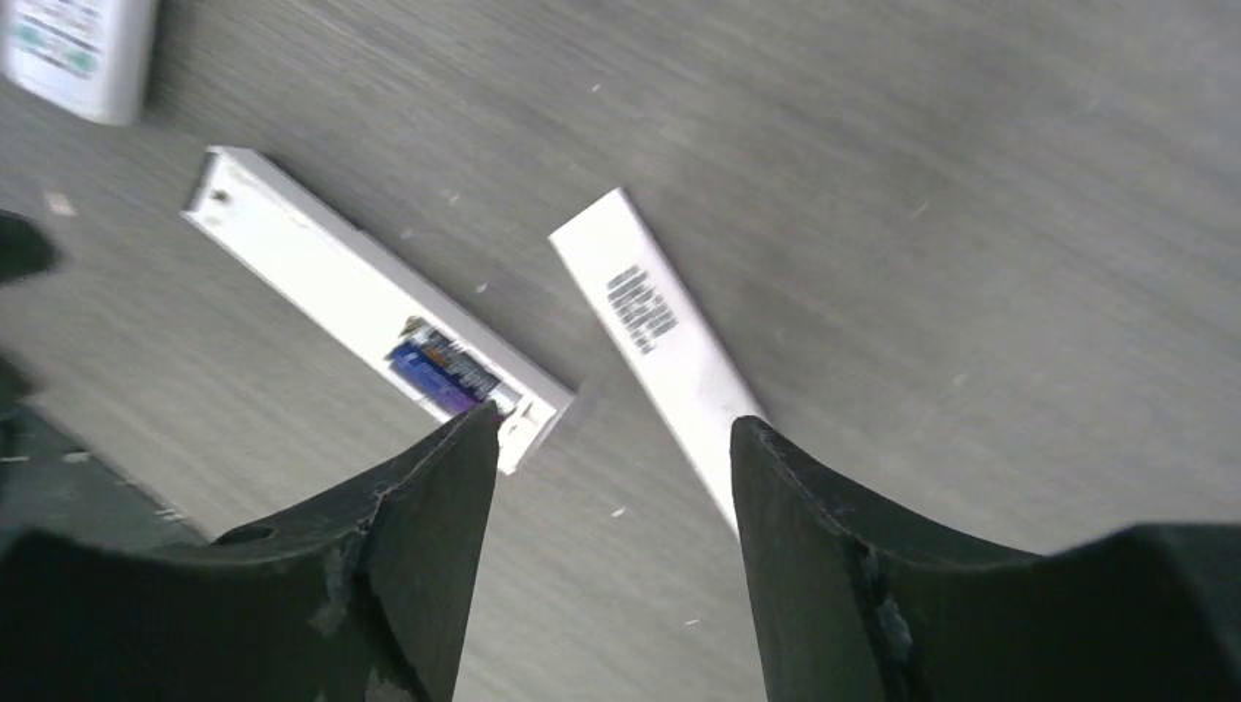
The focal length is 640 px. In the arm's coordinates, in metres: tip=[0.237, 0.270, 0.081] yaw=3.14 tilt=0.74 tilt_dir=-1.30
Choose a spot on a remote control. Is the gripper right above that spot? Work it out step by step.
Remote control: at (75, 40)
Going straight down, the gripper lands at: (664, 369)
Error right in the image ≈ -0.207 m
Error up in the image ≈ 0.113 m
Image right, in the arm's axes = (cos(yaw), sin(yaw)) = (cos(3.14), sin(3.14)) = (-1.000, 0.002)
Image up, in the arm's axes = (-sin(yaw), cos(yaw)) = (-0.002, -1.000)
Move = error right × image right + error up × image up = -0.207 × (-1.000, 0.002) + 0.113 × (-0.002, -1.000) = (0.207, -0.113) m
Target = tip + move = (0.237, 0.270) + (0.207, -0.113) = (0.444, 0.157) m
Distance to move = √(0.207² + (-0.113)²) = 0.236 m
Lined up (within 0.02 m)? 0.236 ≥ 0.02, so no
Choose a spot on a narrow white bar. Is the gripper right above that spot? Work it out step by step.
Narrow white bar: at (609, 252)
Going straight down, the gripper lands at: (664, 369)
Error right in the image ≈ -0.019 m
Error up in the image ≈ 0.039 m
Image right, in the arm's axes = (cos(yaw), sin(yaw)) = (cos(3.14), sin(3.14)) = (-1.000, 0.002)
Image up, in the arm's axes = (-sin(yaw), cos(yaw)) = (-0.002, -1.000)
Move = error right × image right + error up × image up = -0.019 × (-1.000, 0.002) + 0.039 × (-0.002, -1.000) = (0.019, -0.039) m
Target = tip + move = (0.237, 0.270) + (0.019, -0.039) = (0.256, 0.231) m
Distance to move = √(0.019² + (-0.039)²) = 0.043 m
Lined up (within 0.02 m)? 0.043 ≥ 0.02, so no
